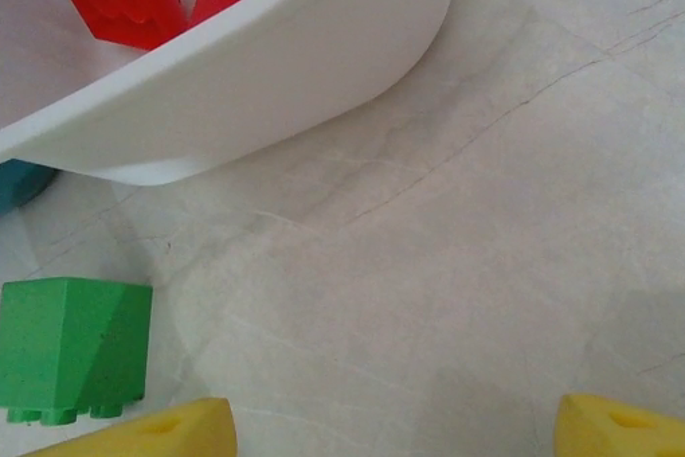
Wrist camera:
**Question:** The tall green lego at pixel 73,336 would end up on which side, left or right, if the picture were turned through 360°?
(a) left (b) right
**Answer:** a

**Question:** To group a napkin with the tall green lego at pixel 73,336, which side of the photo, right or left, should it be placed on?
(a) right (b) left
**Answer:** b

